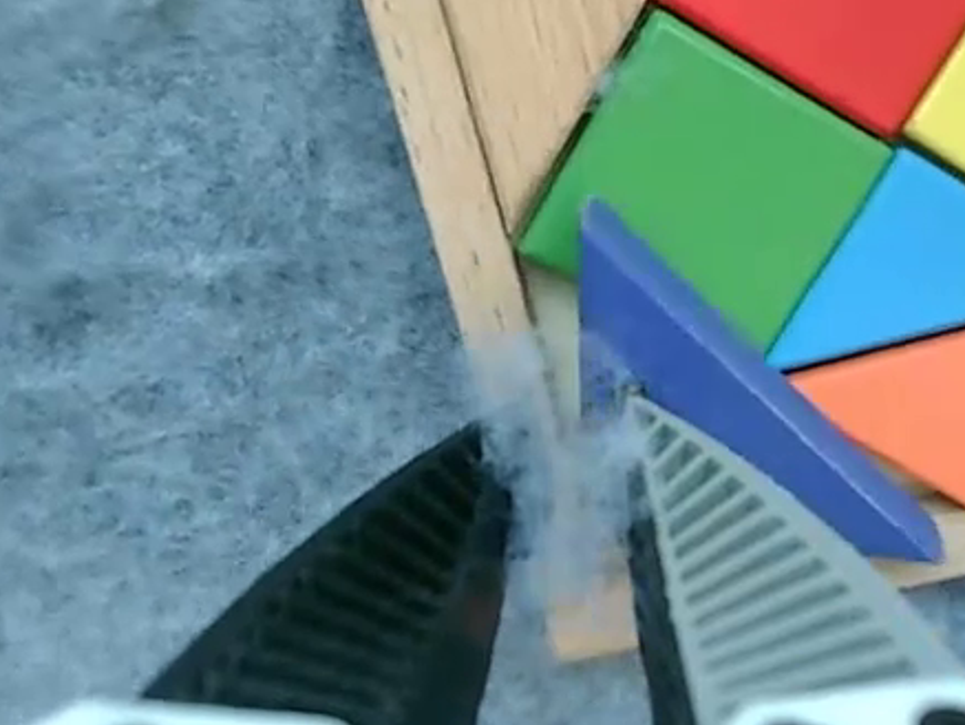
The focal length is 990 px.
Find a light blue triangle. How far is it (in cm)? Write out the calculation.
Pixel: (932, 257)
Endpoints: (900, 152), (945, 330)
Apparent span = sqrt((945 - 900)^2 + (330 - 152)^2) = 184 px
Physical span: about 2.4 cm
Distance = focal length * physical span / apparent span = 990 * 2.4 / 184 = 12.9 cm
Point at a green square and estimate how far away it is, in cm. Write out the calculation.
Pixel: (743, 180)
Endpoints: (586, 128), (820, 266)
Apparent span = sqrt((820 - 586)^2 + (266 - 128)^2) = 272 px
Physical span: about 3.5 cm
Distance = focal length * physical span / apparent span = 990 * 3.5 / 272 = 12.7 cm
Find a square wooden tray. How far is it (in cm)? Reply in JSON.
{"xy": [495, 25], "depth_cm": 12.3}
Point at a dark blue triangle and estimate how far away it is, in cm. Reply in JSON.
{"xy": [648, 323], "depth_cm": 12.5}
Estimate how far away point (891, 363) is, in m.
0.131
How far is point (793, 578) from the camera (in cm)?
9.5
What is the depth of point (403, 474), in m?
0.111
